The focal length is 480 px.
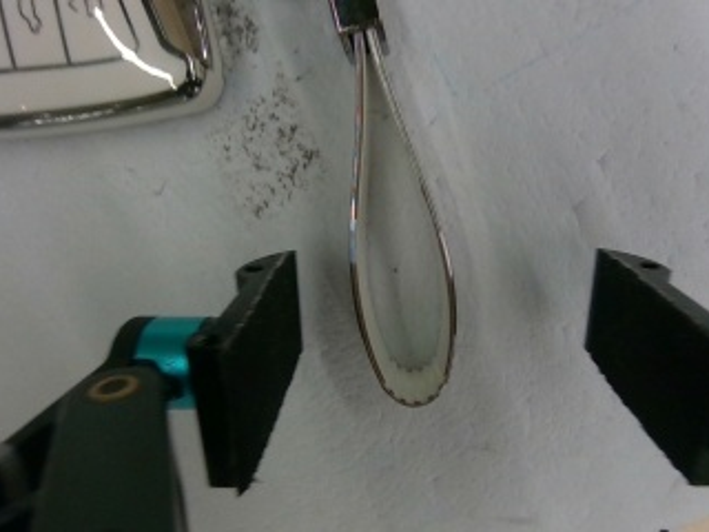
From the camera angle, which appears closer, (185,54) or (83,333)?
(185,54)

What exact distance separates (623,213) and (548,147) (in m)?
0.023

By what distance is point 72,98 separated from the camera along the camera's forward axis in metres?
0.097

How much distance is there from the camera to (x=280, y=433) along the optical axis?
0.395ft

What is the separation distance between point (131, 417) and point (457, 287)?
0.073 metres

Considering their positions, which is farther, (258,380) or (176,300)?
(176,300)

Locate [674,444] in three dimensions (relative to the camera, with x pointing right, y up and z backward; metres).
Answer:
(0.048, -0.027, -0.067)

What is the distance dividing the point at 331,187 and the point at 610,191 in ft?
0.208

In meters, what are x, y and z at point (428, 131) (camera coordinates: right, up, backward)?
(0.017, 0.030, -0.106)

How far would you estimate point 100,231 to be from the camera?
0.116 m

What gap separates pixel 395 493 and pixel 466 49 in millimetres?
107

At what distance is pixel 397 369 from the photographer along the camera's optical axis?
11.5 cm

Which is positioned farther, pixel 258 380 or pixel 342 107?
pixel 342 107

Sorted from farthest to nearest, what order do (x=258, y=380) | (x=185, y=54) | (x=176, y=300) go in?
(x=176, y=300) > (x=185, y=54) > (x=258, y=380)

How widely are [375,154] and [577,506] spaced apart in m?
0.101

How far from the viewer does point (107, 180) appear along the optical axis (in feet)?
0.373

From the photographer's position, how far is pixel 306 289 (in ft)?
0.374

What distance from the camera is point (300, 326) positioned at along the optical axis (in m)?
0.114

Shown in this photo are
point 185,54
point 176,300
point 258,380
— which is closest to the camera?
point 258,380

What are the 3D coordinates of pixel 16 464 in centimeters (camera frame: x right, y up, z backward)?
(-4.2, -2.5, -6.4)

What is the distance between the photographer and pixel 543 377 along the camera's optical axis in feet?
0.371

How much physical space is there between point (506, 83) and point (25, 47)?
0.095 meters

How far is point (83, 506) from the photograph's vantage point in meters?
0.049
